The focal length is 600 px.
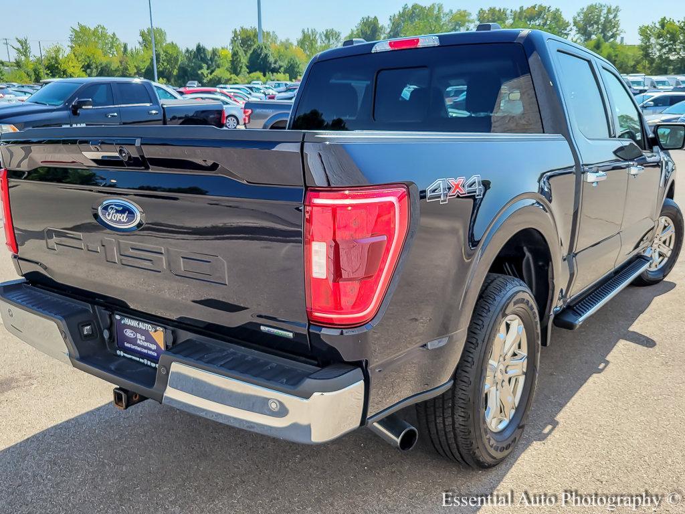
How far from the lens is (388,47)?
12.4 ft

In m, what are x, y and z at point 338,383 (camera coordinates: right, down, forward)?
(-0.01, 0.40, 1.91)

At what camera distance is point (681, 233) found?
568 centimetres

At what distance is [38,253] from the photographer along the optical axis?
2771mm

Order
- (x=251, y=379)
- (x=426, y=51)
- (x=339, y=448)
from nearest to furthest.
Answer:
(x=251, y=379) → (x=339, y=448) → (x=426, y=51)

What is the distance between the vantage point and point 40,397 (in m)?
3.39

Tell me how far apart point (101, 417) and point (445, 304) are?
205 cm

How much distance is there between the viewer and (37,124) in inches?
431

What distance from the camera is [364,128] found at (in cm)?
385

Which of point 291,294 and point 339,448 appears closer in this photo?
point 291,294

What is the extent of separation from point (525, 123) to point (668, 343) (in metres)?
2.07

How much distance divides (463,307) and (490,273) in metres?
0.56

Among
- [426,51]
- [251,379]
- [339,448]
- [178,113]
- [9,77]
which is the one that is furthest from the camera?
[9,77]

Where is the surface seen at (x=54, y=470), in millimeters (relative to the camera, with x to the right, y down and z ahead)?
(-1315, 973, 2730)

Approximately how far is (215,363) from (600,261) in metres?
2.78

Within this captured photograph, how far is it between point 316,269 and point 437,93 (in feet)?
6.81

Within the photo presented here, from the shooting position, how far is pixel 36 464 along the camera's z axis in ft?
9.09

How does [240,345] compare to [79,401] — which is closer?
[240,345]

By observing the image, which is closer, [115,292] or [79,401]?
[115,292]

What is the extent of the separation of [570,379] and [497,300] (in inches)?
58.5

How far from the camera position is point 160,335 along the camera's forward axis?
2.39m

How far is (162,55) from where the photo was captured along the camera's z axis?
2904 inches

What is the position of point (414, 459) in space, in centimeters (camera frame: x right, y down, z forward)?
(34, 96, 283)
